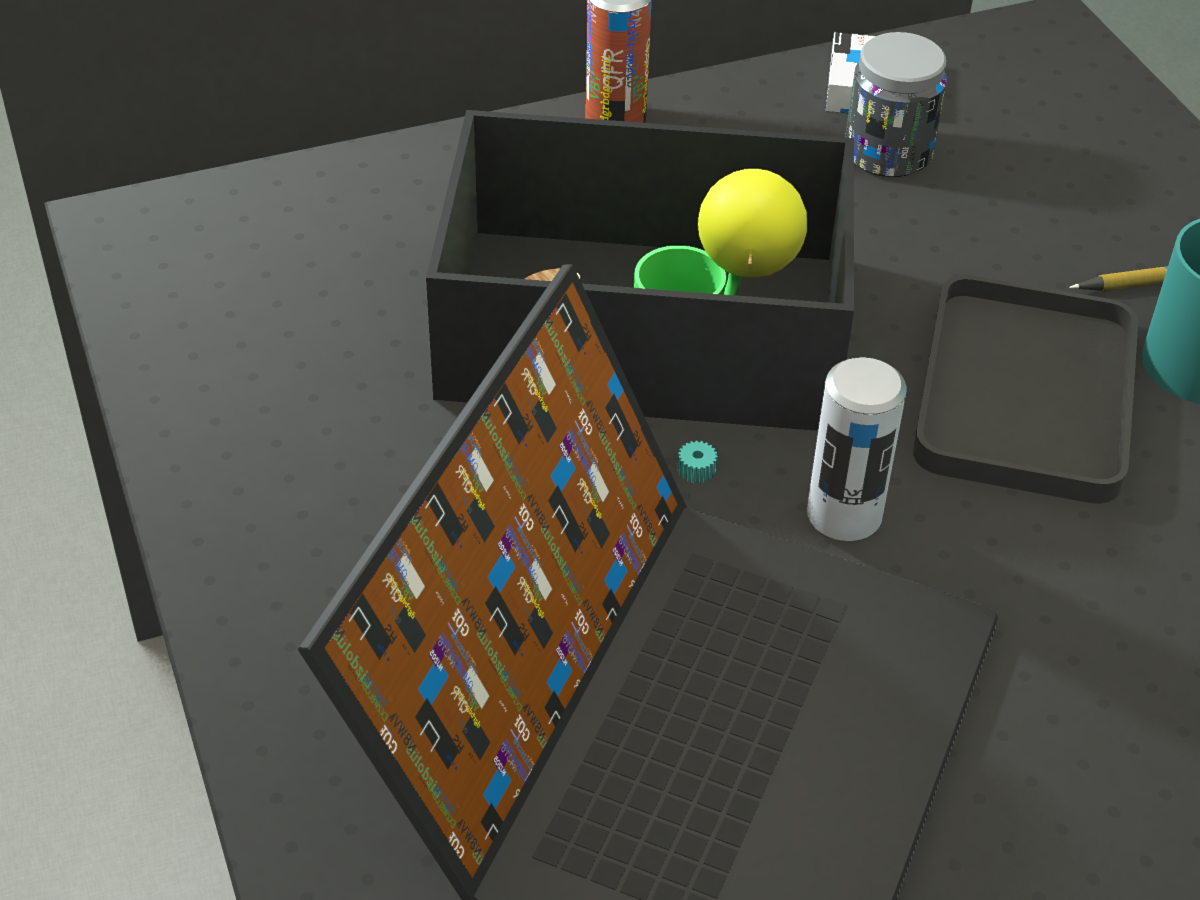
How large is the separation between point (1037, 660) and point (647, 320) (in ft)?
1.17

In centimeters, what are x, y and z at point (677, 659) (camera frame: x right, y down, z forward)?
(5.1, 13.7, 123.7)

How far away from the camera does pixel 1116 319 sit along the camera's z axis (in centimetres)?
148.7

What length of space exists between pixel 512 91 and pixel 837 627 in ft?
2.73

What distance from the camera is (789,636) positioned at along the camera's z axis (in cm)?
125.3

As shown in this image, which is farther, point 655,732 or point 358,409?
point 358,409

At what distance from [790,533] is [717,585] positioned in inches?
3.22

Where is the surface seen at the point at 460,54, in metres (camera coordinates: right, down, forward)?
(-0.136, -0.384, 1.844)

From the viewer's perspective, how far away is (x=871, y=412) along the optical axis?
1.23 meters

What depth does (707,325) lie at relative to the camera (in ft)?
4.40

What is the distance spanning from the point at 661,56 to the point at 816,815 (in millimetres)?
999

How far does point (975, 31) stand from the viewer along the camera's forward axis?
1776 mm

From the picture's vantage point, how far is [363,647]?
1.03 meters

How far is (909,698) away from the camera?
1.22 m

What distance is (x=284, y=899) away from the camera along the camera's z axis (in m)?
1.12

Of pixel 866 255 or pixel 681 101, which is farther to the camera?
pixel 681 101

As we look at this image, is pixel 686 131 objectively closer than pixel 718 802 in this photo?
No
